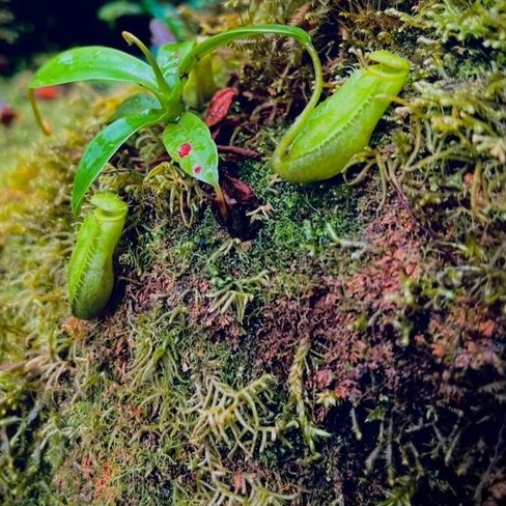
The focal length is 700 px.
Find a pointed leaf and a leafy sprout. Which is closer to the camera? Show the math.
Pointed leaf: pixel (244, 34), depth ≈ 22.4 cm
Leafy sprout: pixel (152, 101), depth ≈ 25.1 cm
Depths: 22.4 < 25.1
Answer: pointed leaf
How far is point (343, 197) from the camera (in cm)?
21.9
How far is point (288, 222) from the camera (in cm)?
22.4
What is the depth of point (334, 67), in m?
0.235
